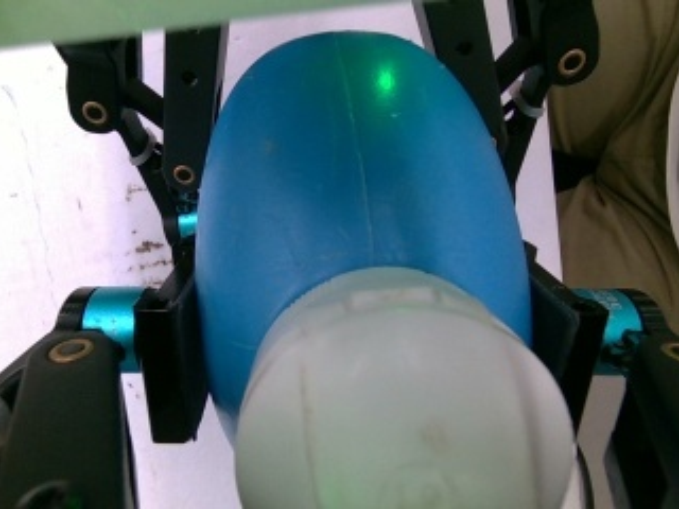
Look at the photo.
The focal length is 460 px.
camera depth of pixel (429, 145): 0.084 m
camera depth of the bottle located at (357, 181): 0.079 m
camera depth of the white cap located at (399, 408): 0.054 m
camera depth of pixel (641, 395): 0.072 m
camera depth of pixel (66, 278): 0.264 m
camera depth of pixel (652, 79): 0.394 m
